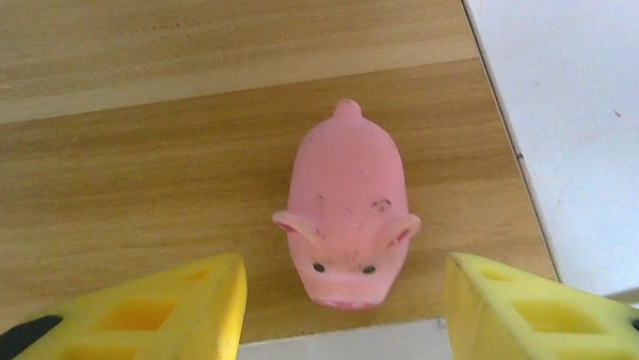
Prompt: What's the left-right and up-down distance between where the gripper is pointing and the little rounded pink plastic pig seen at (347, 205)? Report lengths in metres. Answer in JSON. Count left and down as positive.
Response: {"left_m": 0.000, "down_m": -0.010}

Prompt: How far must the jaws travel forward to reach the level of the little rounded pink plastic pig seen at (347, 205)? Report lengths in metres. Answer in JSON.
Response: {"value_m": 0.012}

